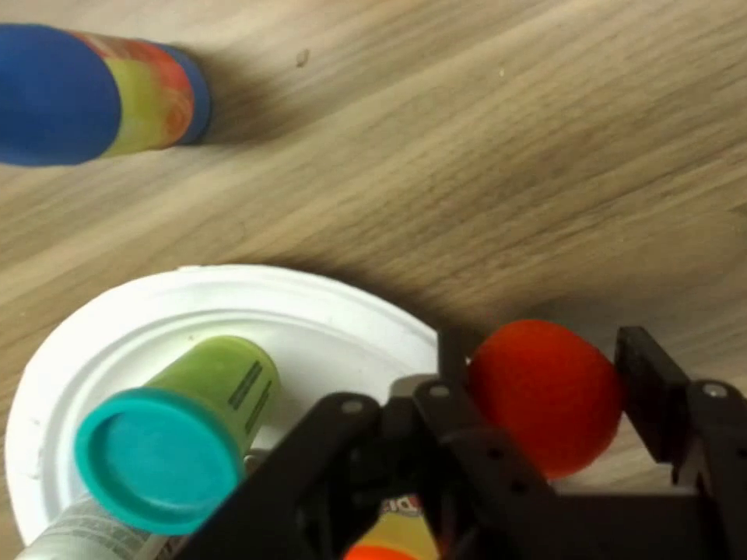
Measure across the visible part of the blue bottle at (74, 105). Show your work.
Real span ≈ 3.1 cm
Edges: (74, 32), (74, 163)
Span in the image = 163 − 32 = 131 px
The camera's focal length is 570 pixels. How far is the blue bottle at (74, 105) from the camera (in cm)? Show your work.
Depth = focal length × real span / span in the image = 570 × 3.1 / 131 = 13.5 cm
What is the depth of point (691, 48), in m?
0.172
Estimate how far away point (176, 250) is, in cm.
20.9
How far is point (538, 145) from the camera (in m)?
0.185
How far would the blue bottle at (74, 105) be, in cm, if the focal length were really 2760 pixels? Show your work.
Depth = focal length × real span / span in the image = 2760 × 3.1 / 131 = 65.3 cm
